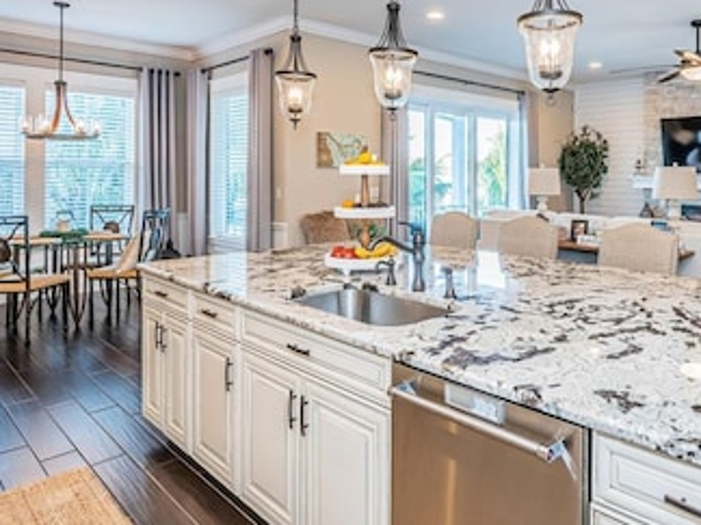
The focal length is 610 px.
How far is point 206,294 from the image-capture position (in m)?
2.69

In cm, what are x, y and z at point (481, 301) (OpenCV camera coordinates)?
(49, 14, 222)

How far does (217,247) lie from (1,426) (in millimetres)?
3966

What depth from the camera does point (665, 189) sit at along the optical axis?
17.9 feet

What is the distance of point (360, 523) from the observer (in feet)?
6.11

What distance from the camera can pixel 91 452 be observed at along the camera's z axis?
324 centimetres

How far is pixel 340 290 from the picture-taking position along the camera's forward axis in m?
2.64

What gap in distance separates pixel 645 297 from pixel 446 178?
592 cm

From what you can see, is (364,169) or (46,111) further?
(46,111)

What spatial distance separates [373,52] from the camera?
10.4 feet

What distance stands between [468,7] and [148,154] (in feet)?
13.4

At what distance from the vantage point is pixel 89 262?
691cm

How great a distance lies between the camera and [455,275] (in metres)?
2.82

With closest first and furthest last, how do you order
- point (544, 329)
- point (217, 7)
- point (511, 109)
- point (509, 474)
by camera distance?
1. point (509, 474)
2. point (544, 329)
3. point (217, 7)
4. point (511, 109)

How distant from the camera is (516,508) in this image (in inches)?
52.9

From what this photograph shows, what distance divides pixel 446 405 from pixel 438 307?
2.64 ft

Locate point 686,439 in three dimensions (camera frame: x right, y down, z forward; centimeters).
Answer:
(60, 32, 102)

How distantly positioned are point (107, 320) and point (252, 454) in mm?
3906

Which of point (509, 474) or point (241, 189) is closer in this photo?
point (509, 474)

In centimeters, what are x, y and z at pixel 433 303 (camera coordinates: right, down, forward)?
(32, 15, 229)

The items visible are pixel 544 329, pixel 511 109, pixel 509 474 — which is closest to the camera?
pixel 509 474

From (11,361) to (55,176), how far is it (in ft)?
9.69

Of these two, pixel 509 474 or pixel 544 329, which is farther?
pixel 544 329
